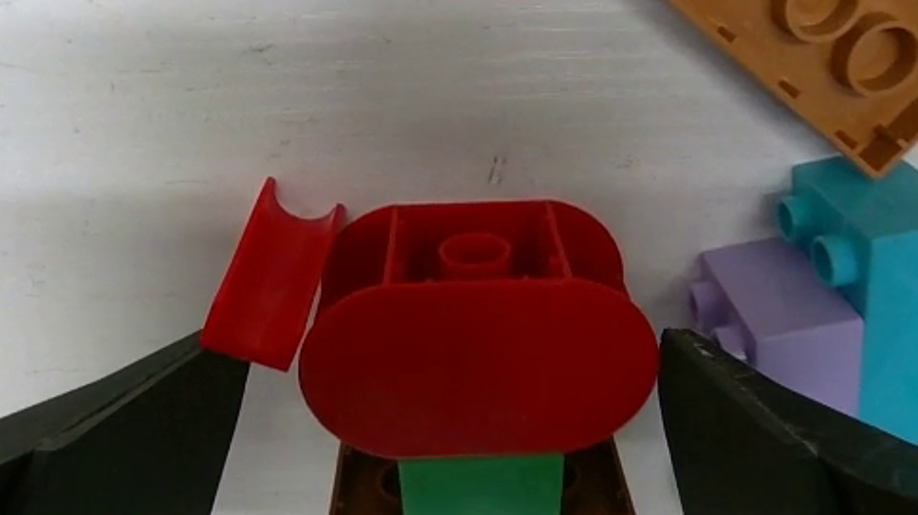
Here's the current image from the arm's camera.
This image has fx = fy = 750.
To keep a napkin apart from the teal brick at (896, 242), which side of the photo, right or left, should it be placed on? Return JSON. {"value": "left"}
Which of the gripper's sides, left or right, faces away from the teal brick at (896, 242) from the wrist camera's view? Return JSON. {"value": "left"}
